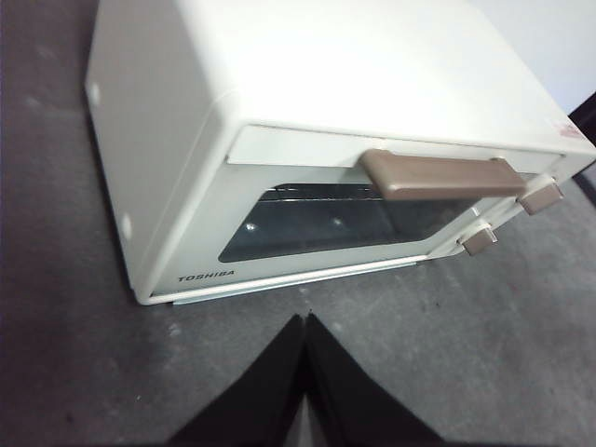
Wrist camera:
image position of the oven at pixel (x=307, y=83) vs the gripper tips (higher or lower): higher
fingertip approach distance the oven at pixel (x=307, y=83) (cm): 9.8
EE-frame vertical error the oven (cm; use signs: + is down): -6.3
